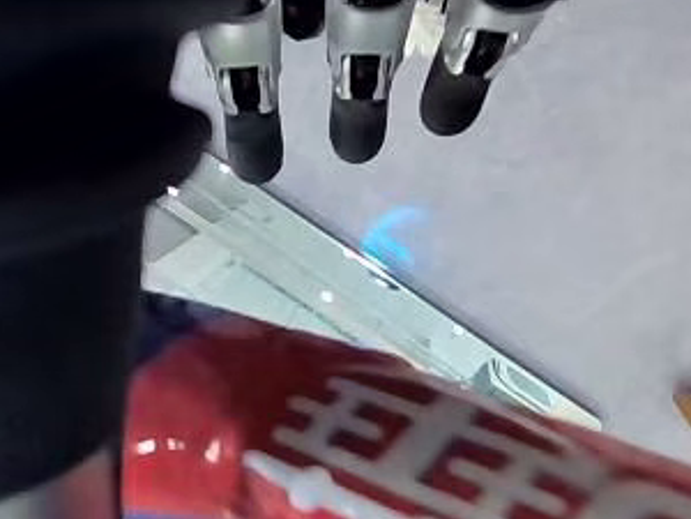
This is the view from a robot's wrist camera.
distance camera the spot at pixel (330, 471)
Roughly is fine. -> 8 centimeters.
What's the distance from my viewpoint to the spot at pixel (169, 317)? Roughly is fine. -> 10 centimeters.
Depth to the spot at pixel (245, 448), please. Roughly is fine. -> 8 centimeters.
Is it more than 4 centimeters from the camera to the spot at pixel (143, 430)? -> Yes.
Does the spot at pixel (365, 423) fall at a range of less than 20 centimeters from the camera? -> Yes.
